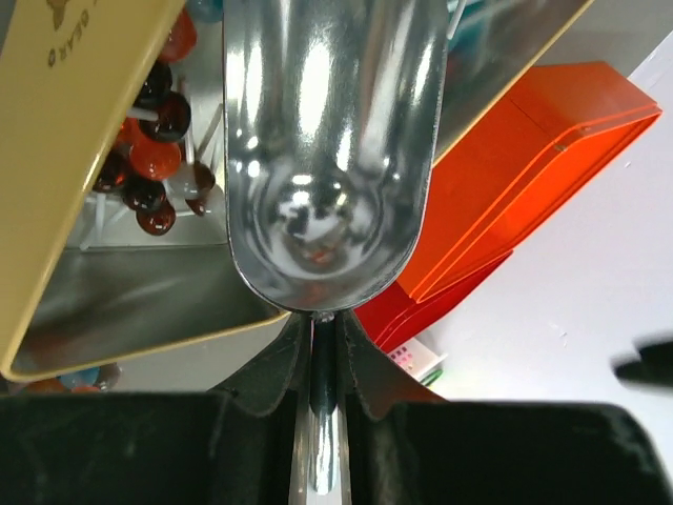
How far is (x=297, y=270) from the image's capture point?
0.119m

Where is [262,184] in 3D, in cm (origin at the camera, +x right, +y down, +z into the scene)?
(-2.0, -1.9, 10.9)

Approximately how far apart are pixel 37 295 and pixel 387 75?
98 millimetres

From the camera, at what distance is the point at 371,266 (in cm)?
12.5

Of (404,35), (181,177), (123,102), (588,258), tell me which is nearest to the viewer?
(123,102)

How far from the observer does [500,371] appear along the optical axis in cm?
64.8

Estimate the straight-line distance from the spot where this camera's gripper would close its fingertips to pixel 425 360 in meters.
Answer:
0.496

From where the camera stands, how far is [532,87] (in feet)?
0.773

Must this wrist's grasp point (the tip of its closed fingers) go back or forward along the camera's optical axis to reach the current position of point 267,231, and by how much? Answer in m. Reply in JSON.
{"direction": "back", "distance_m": 0.035}

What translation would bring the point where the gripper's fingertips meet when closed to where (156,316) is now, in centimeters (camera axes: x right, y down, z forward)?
(-6.5, 0.3, 0.7)

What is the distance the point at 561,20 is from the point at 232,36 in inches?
4.12

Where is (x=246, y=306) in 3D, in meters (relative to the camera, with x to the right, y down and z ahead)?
(-0.040, 0.023, 0.185)

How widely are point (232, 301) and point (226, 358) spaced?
8.01 inches

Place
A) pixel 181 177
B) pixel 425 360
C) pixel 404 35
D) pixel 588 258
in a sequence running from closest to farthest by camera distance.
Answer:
pixel 404 35 < pixel 181 177 < pixel 588 258 < pixel 425 360

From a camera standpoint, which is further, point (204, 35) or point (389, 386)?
point (204, 35)

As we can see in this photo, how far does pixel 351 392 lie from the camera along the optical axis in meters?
0.073

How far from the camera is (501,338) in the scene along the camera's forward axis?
62.5cm

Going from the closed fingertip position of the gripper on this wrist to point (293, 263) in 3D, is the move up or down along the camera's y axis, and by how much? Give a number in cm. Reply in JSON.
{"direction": "up", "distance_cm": 1.8}

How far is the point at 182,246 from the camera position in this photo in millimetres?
190

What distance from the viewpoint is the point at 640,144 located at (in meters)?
0.414

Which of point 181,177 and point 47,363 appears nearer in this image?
point 47,363

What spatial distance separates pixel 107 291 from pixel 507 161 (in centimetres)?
21.6

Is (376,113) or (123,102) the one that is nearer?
(123,102)

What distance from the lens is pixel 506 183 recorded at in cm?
24.5

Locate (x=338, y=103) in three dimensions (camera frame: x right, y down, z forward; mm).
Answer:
(0, -39, 106)

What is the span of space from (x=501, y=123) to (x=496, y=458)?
240 mm

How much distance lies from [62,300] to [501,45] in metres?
0.172
